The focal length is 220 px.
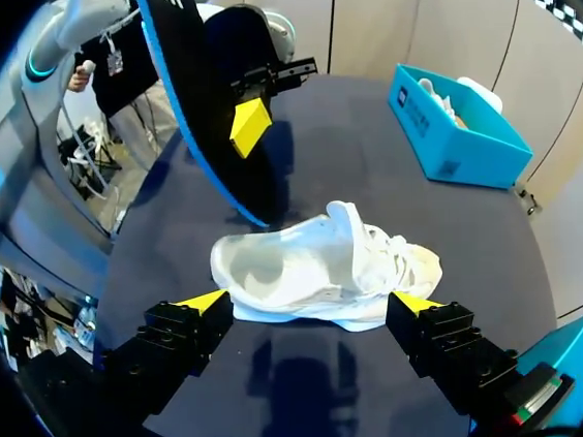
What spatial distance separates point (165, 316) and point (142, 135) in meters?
1.24

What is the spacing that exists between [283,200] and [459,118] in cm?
71.7

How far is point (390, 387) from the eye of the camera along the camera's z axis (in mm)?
197

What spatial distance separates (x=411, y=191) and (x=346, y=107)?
330mm

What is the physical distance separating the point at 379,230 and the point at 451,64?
1.88 metres

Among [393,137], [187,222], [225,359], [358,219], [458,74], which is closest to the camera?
[358,219]

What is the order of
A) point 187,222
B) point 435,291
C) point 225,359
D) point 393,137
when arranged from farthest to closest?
1. point 393,137
2. point 187,222
3. point 435,291
4. point 225,359

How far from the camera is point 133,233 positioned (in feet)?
1.14

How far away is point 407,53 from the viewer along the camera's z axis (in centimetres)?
115.3

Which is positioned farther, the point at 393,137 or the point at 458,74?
the point at 458,74

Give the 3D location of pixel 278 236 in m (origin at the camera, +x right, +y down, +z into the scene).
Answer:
(-0.014, 0.019, 0.236)

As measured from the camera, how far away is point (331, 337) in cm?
24.8

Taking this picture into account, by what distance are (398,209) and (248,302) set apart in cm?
29.4

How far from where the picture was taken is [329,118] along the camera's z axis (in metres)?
0.52

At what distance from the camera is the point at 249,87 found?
6.57 inches

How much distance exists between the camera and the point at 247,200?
0.14m

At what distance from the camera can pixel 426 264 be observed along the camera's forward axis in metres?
0.23

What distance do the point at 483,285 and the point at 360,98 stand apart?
616 millimetres

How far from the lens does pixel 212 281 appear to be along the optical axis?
29.7 centimetres

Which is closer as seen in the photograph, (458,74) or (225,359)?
(225,359)

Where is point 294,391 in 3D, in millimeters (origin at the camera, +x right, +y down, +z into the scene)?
(-2, 216, 210)

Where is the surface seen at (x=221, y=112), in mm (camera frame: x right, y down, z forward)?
(-46, -68, 123)

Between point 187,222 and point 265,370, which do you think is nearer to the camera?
point 265,370
